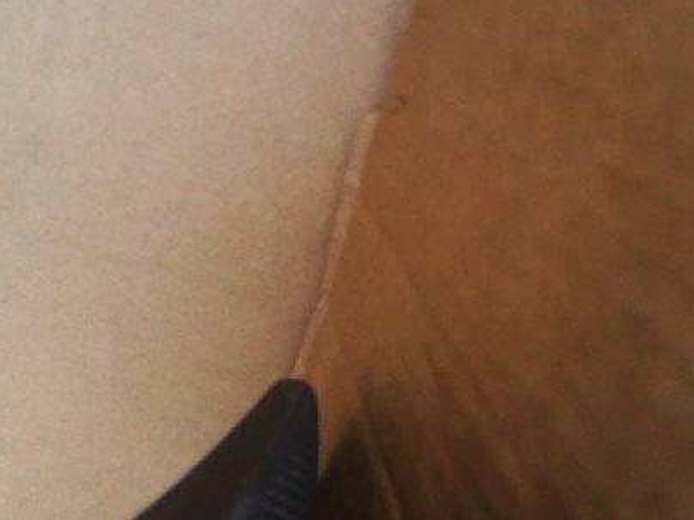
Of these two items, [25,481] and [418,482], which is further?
[25,481]

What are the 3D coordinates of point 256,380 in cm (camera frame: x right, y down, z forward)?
(-1.6, 2.2, 15.9)

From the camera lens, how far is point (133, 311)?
0.157m

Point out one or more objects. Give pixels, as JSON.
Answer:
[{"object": "wall", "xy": [653, 225]}]

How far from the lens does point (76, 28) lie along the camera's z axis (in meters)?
0.145

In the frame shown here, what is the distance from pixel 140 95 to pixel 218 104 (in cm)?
1.3

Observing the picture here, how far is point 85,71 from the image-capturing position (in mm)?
147

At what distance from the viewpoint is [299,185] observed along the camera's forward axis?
0.148 meters

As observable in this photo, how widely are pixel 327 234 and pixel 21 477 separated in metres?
0.075

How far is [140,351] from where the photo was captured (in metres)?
0.159

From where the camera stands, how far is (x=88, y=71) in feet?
0.483

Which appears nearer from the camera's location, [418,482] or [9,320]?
[418,482]

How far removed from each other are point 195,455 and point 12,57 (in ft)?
0.253

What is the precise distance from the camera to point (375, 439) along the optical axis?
0.112m

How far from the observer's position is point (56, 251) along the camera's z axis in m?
0.156

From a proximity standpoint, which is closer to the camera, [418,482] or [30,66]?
[418,482]

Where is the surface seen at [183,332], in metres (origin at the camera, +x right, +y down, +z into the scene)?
(-0.029, 0.013, 0.157)

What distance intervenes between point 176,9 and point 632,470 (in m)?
0.106
